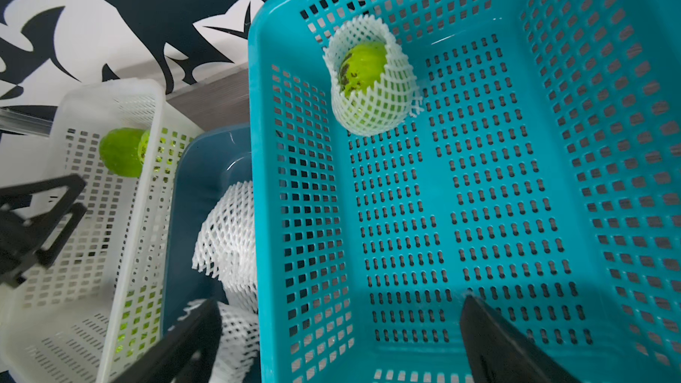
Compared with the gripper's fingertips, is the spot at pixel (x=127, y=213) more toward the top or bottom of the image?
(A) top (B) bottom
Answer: A
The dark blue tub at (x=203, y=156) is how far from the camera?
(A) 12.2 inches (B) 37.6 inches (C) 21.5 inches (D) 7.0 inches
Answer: A
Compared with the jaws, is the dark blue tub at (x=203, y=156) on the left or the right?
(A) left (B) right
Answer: A
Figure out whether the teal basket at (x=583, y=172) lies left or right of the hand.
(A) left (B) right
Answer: B
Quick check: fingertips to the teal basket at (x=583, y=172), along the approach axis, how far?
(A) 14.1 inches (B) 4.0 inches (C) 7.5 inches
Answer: B
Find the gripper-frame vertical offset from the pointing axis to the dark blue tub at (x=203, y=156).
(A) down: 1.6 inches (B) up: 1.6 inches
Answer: A
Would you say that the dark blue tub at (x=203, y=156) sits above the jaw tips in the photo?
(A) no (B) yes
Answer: B
